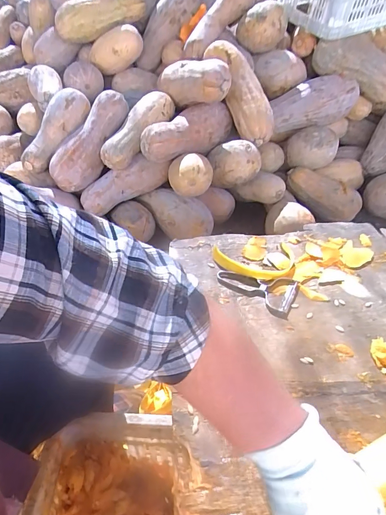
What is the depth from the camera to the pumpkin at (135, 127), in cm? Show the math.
Edges: (169, 96), (105, 166)
Physical span across the view ≈ 33.8 cm
Apparent span = √((169 − 105)² + (166 − 96)²) = 95 px
Focal length ≈ 330 px
Depth = focal length × physical span ÷ apparent span = 330 × 33.8 ÷ 95 = 117.4 cm
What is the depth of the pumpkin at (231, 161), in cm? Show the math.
Edges: (207, 158), (261, 158)
Physical span across the view ≈ 19.3 cm
Apparent span = 261 − 207 = 54 px
Depth = focal length × physical span ÷ apparent span = 330 × 19.3 ÷ 54 = 117.9 cm
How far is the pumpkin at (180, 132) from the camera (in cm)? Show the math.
Edges: (140, 141), (232, 124)
Physical span across the view ≈ 33.6 cm
Apparent span = √((232 − 140)² + (141 − 124)²) = 94 px
Depth = focal length × physical span ÷ apparent span = 330 × 33.6 ÷ 94 = 118.0 cm
